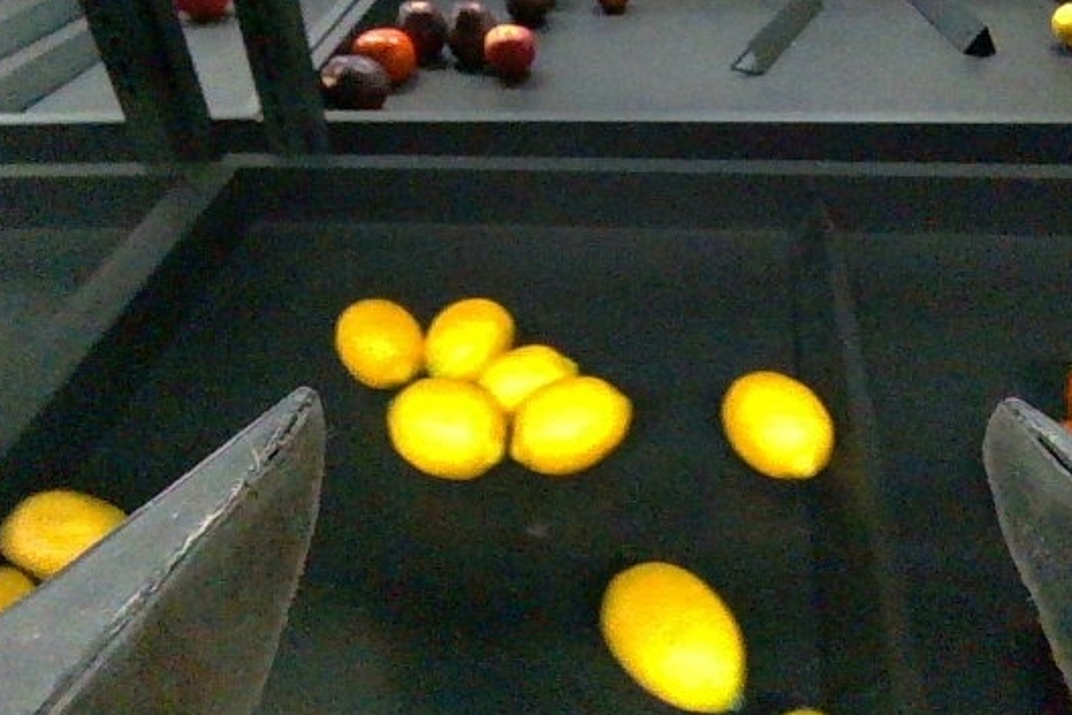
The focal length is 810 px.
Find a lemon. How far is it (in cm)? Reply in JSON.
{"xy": [671, 632], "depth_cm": 41.9}
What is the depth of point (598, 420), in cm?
55.3
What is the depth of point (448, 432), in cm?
53.9
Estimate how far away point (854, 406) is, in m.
0.52
